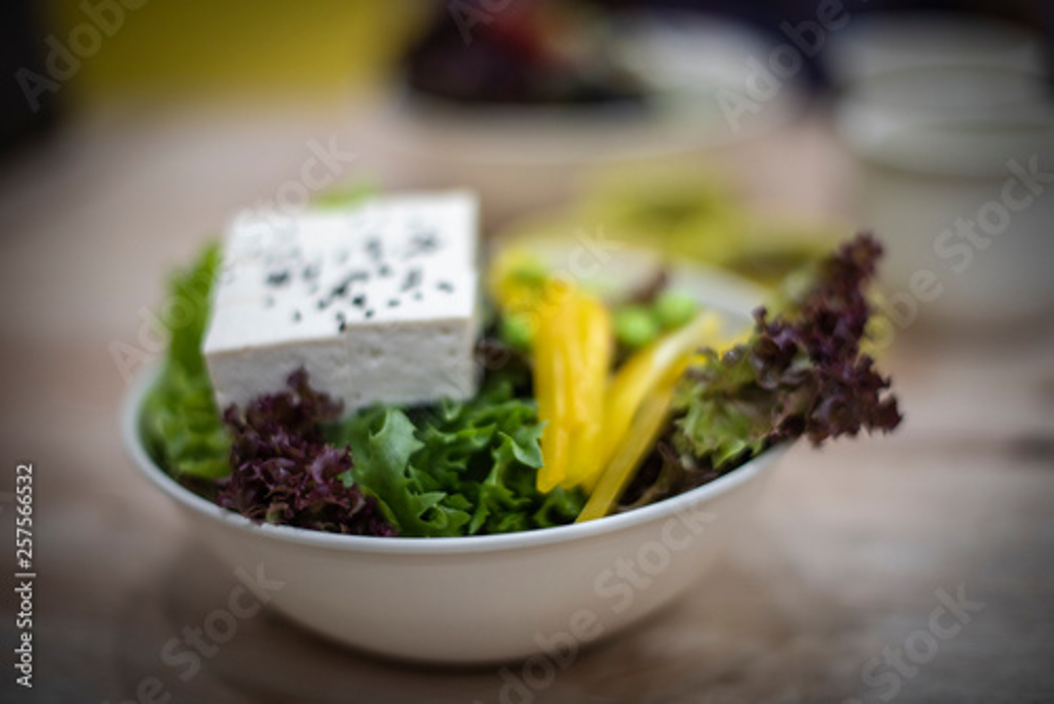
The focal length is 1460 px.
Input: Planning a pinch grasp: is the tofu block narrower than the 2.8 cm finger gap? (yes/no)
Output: No.
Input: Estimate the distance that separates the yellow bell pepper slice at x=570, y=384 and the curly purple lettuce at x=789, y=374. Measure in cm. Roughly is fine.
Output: 5 cm.
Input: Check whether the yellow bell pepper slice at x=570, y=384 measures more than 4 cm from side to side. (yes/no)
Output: No.
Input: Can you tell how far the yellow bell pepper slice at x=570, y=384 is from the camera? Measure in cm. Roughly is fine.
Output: 35 cm.
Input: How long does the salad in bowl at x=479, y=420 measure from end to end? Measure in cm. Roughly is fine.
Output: 18 cm.
